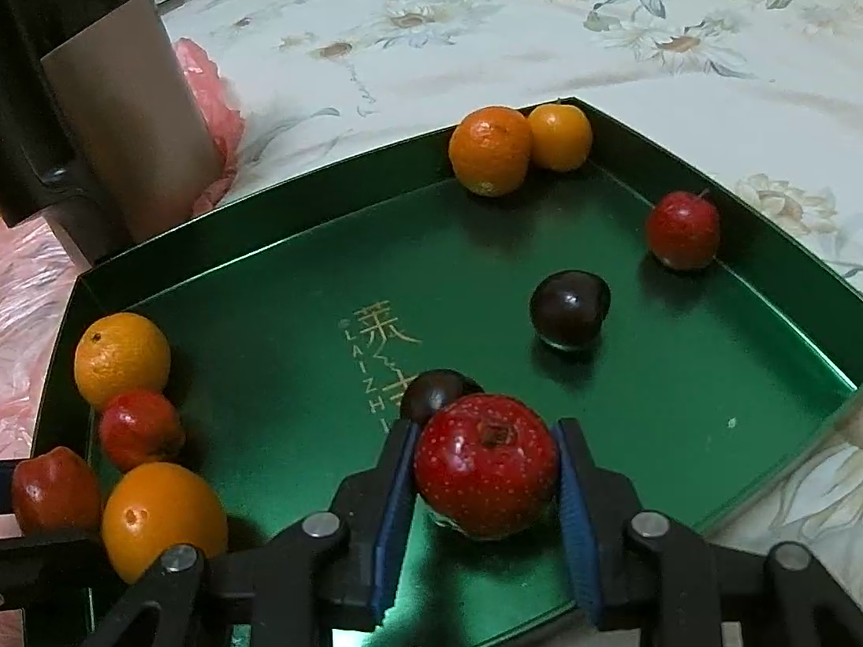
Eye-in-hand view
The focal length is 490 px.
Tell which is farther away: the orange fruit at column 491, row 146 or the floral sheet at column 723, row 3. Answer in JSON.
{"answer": "floral sheet"}
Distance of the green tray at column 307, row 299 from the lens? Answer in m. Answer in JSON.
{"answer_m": 0.203}
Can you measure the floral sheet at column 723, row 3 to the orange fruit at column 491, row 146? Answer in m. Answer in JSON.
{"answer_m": 0.383}
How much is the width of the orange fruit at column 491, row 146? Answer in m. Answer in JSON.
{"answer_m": 0.040}
